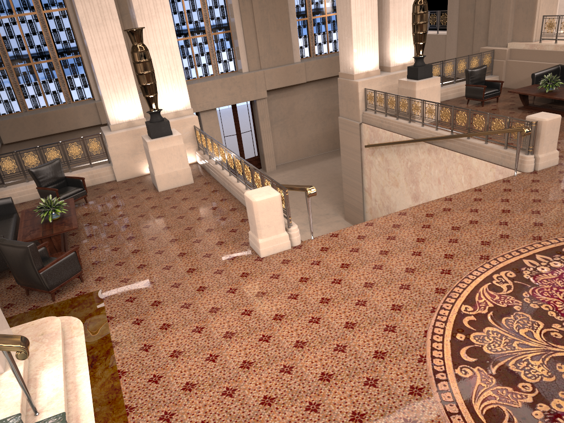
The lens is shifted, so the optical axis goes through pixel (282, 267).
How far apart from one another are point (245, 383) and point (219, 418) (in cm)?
43

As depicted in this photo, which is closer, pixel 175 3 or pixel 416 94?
pixel 416 94

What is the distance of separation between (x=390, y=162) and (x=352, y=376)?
314 inches

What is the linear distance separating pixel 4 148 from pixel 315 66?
11.0 m

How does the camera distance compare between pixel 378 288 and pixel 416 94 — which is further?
pixel 416 94

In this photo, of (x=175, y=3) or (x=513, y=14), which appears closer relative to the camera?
(x=513, y=14)

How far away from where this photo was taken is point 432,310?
499 centimetres

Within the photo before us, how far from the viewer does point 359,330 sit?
4866mm

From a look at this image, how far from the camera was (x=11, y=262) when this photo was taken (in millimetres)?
5877

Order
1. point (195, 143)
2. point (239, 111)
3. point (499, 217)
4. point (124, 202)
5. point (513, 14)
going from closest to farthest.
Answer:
point (499, 217) → point (124, 202) → point (195, 143) → point (513, 14) → point (239, 111)

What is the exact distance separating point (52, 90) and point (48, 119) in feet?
4.00

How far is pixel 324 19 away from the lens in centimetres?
1822

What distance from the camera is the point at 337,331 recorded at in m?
4.89

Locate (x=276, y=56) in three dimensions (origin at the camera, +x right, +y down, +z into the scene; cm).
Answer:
(-21, -756, 1741)

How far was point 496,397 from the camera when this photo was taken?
3906 millimetres

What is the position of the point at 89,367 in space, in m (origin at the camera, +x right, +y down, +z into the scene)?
(-1.94, 1.01, 4.89)

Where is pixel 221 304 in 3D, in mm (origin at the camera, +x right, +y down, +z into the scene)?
(-702, 428, 5596)

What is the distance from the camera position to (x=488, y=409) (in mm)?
3817

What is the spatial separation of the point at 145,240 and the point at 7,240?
1.97 metres

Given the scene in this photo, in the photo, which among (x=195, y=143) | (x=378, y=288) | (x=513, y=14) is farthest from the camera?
(x=513, y=14)

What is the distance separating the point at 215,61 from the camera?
680 inches

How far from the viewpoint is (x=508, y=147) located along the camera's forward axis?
29.7 ft

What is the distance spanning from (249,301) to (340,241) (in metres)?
1.71
